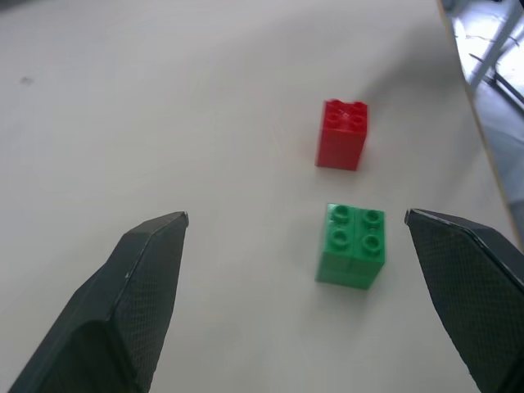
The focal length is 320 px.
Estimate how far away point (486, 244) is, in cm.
7.0
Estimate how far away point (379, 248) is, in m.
0.162
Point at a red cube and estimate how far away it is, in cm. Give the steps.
Location: (343, 133)
Opposite edges: (338, 169), (347, 102)
Apparent size = √((347 - 338)² + (169 - 102)²) = 68 px
True size ≈ 4.8 cm
Depth = focal length · true size / apparent size = 320 · 4.8 / 68 = 22.6 cm
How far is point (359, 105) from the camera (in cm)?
22.8
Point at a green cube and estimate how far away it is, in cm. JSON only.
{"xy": [352, 246], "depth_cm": 16.7}
